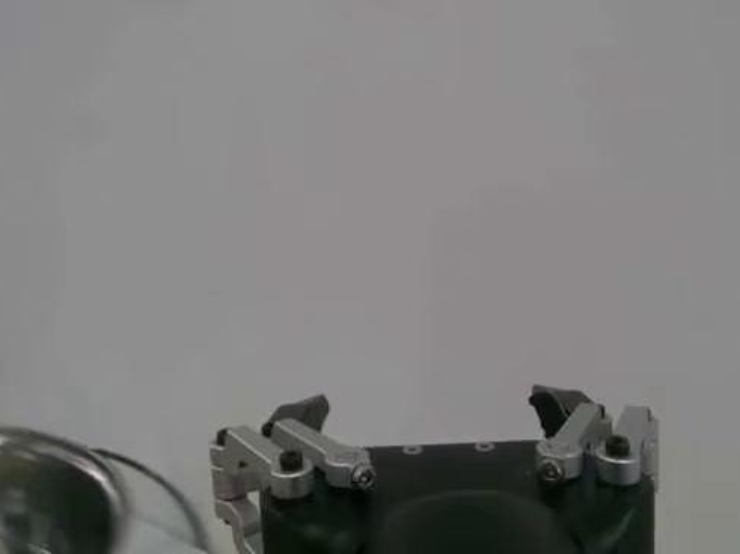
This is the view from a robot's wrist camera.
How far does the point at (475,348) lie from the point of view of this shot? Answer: roughly 444 mm
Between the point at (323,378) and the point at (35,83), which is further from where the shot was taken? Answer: the point at (35,83)
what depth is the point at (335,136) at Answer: roughly 498 mm
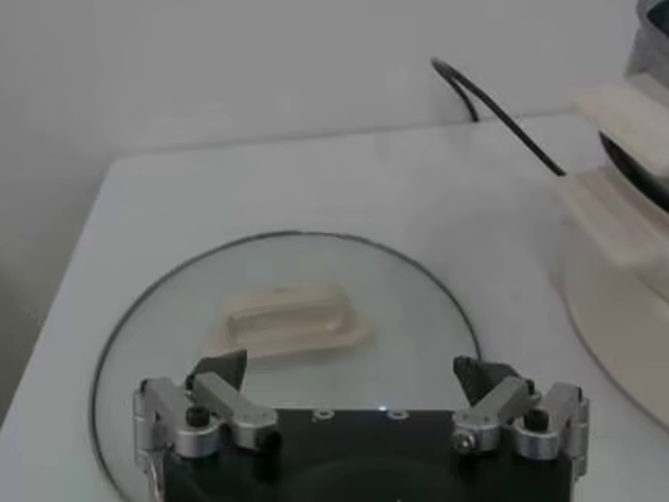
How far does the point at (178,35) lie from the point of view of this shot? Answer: roughly 528 mm
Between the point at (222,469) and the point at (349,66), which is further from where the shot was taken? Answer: the point at (349,66)
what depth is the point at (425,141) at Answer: roughly 616 mm
